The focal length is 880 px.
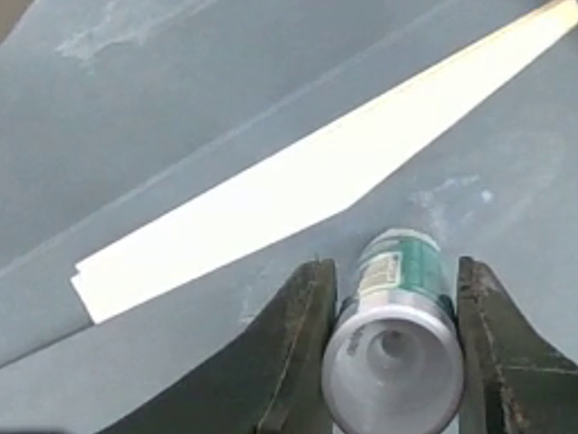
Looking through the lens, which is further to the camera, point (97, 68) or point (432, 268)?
point (97, 68)

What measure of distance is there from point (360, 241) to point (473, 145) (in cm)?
3.3

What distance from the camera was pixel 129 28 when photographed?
0.183 meters

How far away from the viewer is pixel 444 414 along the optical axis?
11.7 cm

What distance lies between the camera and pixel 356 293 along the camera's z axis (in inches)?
5.24

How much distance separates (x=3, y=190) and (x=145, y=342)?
0.045m

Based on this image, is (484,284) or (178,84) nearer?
(484,284)

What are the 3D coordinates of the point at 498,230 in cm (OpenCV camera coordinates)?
(4.7, 0.3, 19.2)

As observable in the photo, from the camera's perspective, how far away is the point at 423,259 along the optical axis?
0.143m

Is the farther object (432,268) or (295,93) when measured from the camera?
(295,93)

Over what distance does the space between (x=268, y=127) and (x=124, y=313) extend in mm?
52

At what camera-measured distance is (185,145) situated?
20.0 centimetres

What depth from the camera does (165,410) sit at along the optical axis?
8.9 centimetres

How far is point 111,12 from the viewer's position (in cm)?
18.0

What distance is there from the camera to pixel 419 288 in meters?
0.125

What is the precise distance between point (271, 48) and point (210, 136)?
0.079 feet

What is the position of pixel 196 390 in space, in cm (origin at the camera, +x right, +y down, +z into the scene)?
(-0.9, 1.8, 9.4)

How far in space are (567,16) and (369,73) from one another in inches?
1.86

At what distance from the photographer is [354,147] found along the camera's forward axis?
0.645ft

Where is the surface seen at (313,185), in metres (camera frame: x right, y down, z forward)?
(0.006, -0.007, 0.197)

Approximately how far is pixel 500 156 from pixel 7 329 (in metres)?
0.116
